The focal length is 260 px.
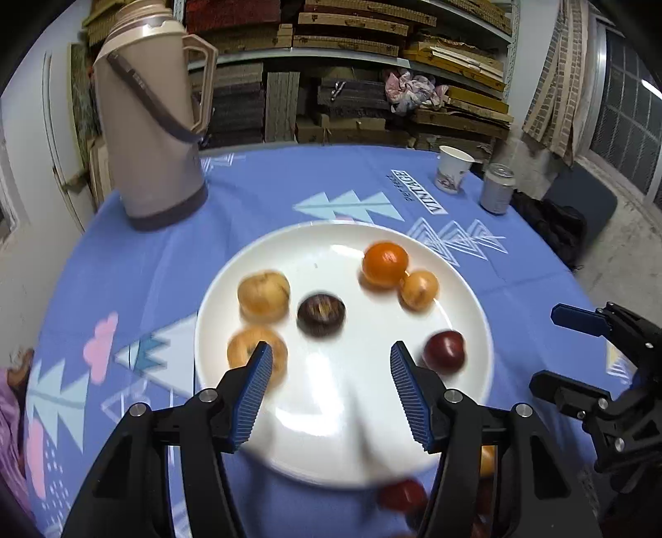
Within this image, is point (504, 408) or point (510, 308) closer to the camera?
point (504, 408)

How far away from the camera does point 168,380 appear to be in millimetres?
183

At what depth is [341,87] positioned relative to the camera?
1008 mm

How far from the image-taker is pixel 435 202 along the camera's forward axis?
0.422 meters

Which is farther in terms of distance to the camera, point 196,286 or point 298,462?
point 196,286

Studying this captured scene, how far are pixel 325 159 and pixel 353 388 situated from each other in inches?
18.51

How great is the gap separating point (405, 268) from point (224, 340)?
0.591 feet

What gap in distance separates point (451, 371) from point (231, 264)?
0.712 ft

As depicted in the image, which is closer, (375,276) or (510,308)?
(375,276)

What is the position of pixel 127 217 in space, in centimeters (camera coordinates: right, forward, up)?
(-37.5, 34.3, 11.8)

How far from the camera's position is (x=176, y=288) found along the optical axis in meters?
0.254

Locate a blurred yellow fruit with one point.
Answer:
(248,352)

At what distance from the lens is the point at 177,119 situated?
0.248 meters

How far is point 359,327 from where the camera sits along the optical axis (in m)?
0.232

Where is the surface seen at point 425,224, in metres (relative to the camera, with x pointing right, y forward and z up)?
(0.144, 0.369, 0.089)

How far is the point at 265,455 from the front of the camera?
0.420 feet

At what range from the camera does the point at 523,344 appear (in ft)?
0.758

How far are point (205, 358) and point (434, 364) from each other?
0.582 ft
